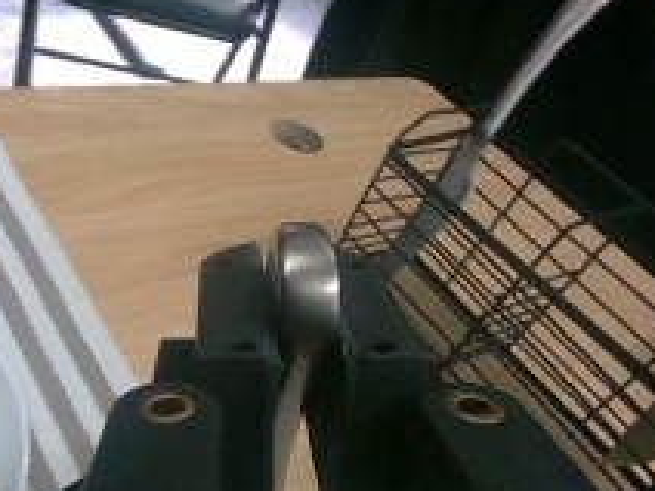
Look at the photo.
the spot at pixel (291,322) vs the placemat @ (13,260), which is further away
placemat @ (13,260)
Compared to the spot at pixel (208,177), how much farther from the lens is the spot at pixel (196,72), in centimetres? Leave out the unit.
133.4
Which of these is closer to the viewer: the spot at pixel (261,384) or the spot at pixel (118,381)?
spot at pixel (261,384)
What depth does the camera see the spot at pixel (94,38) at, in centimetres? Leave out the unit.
177.2
